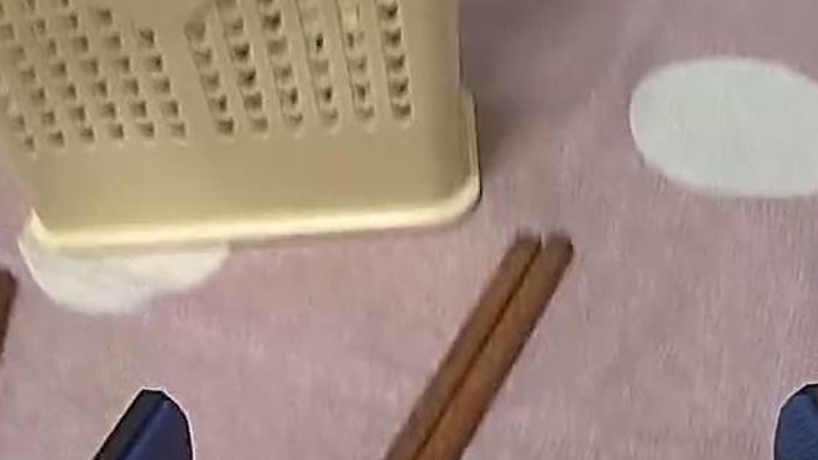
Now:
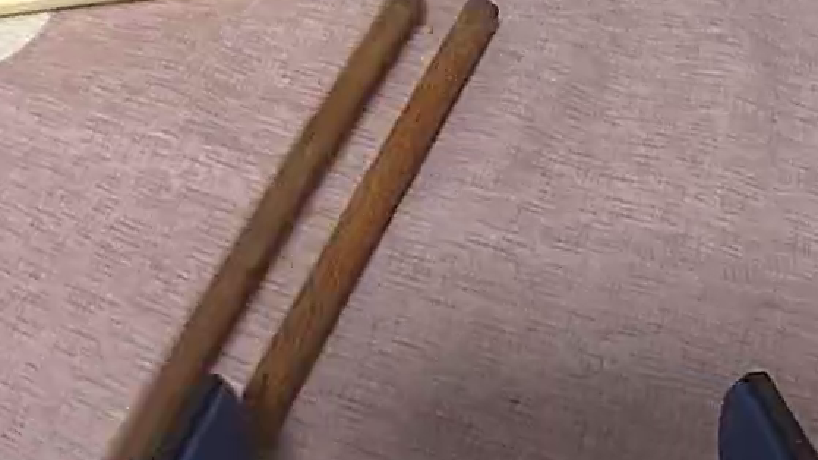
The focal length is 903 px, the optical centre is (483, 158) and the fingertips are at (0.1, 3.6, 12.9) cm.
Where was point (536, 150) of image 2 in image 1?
[629, 365]
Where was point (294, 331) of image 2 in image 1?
out of view
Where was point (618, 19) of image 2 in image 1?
[696, 251]
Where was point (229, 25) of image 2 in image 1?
[381, 262]
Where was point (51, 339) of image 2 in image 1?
out of view
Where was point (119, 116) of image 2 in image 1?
[293, 335]
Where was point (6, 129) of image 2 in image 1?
[197, 342]
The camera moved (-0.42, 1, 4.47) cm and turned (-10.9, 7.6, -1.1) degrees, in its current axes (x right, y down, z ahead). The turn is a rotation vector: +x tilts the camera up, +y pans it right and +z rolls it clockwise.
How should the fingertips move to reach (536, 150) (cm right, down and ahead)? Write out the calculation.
Same point in image 1: (629, 365)
Lens distortion: too large to triangulate
Estimated depth: about 16.7 cm
Right of the camera = (x - centre x) * depth / focal length = (536 - 483) * 16.7 / 903 = 1.0 cm
Down from the camera = (y - centre y) * depth / focal length = (150 - 158) * 16.7 / 903 = -0.1 cm
From the fingertips = (right, down, depth) - fingertips = (1.0, -0.1, 16.7) - (0.1, 3.6, 12.9) = (0.9, -3.7, 3.8) cm
Would the fingertips close on that exact spot? no
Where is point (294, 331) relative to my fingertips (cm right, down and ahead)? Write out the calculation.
Same point in image 1: out of view, so can't triangulate
Estimated depth: about 13.7 cm
Right of the camera = (x - centre x) * depth / focal length = (294 - 483) * 13.7 / 903 = -2.9 cm
Down from the camera = (y - centre y) * depth / focal length = (331 - 158) * 13.7 / 903 = 2.6 cm
From the fingertips = (right, down, depth) - fingertips = (-2.9, 2.6, 13.7) - (0.1, 3.6, 12.9) = (-3.0, -1.0, 0.8) cm
Would the fingertips close on that exact spot? maybe
